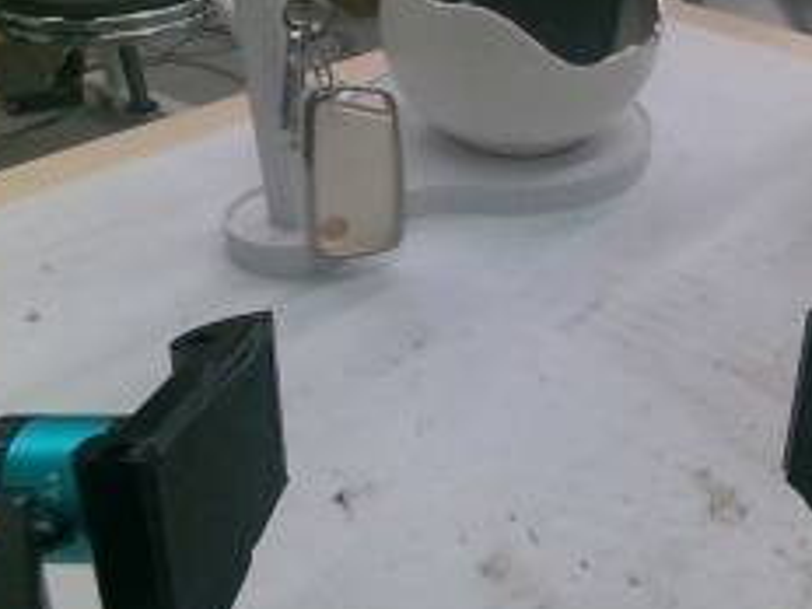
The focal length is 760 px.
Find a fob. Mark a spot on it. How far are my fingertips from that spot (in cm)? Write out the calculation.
Where the fingertips would meet: pixel (534, 404), depth: about 11.4 cm
Fob: pixel (351, 169), depth: about 28.9 cm
Ahead = object depth - fingertip depth = 28.9 - 11.4 = 17.5 cm
Right of the fingertips: about -5.4 cm
Down from the fingertips: about -7.7 cm
Straight-line distance = sqrt(ahead^2 + right^2 + down^2) = sqrt(17.5^2 + (-5.4)^2 + (-7.7)^2) = 19.9 cm
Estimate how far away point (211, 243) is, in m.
0.34
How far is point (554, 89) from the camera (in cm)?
33.0
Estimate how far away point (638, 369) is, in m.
0.28
